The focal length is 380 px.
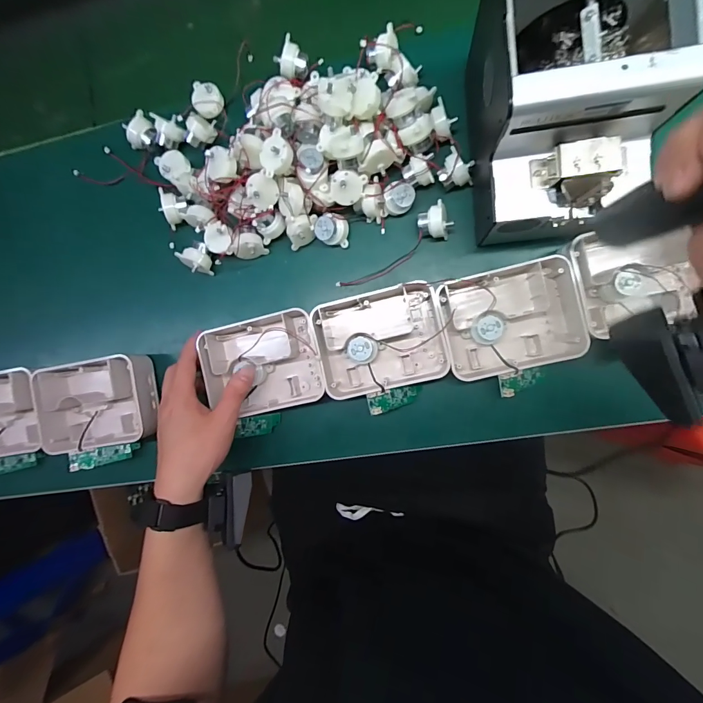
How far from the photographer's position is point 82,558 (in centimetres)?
110.8

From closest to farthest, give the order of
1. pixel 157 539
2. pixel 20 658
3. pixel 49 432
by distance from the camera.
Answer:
pixel 157 539, pixel 49 432, pixel 20 658

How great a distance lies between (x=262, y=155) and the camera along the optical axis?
14.46 inches

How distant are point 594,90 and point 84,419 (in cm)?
58.5

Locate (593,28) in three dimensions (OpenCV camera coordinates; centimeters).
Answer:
(16.7, -22.2, 25.9)

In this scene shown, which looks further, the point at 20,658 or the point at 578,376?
the point at 20,658

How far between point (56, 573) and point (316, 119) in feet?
4.38

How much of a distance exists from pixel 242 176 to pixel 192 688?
1.624 ft

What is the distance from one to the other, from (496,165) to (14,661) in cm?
155.0

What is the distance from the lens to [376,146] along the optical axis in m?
0.35

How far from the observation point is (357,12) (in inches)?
18.19

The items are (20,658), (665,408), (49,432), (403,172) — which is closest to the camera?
(665,408)

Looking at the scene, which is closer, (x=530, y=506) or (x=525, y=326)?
(x=525, y=326)

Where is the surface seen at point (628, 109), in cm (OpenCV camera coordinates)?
(19.4, -17.0, 26.3)

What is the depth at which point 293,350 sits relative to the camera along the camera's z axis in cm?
41.5

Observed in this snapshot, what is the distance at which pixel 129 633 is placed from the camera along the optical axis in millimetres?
336

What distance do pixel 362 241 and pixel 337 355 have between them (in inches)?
5.13

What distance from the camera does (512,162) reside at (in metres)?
0.32

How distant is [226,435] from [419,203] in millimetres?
311

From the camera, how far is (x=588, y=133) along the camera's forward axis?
30.7 centimetres

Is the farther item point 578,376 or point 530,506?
point 530,506

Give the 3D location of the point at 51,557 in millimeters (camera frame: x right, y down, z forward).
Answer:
(-814, 559, 1017)

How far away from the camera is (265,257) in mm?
433
